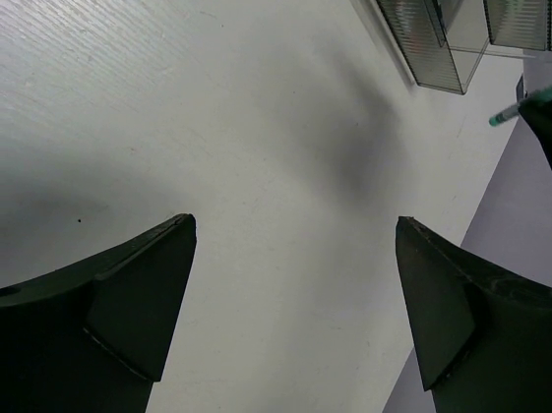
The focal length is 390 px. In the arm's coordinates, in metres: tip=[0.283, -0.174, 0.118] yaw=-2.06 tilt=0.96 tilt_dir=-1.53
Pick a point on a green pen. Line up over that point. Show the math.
Green pen: at (551, 93)
Going straight down, the gripper lands at: (148, 158)
Error right in the picture ≈ 0.215 m
Error up in the picture ≈ 0.018 m
Picture right, in the arm's axes = (cos(yaw), sin(yaw)) = (cos(-2.06), sin(-2.06)) = (-0.470, -0.883)
Picture up, in the arm's axes = (-sin(yaw), cos(yaw)) = (0.883, -0.470)
Move = error right × picture right + error up × picture up = 0.215 × (-0.470, -0.883) + 0.018 × (0.883, -0.470) = (-0.085, -0.198) m
Target = tip + move = (0.283, -0.174) + (-0.085, -0.198) = (0.198, -0.372) m
Distance to move = √((-0.085)² + (-0.198)²) = 0.215 m
Lined up before moving (within 0.02 m)? 0.215 ≥ 0.02, so no
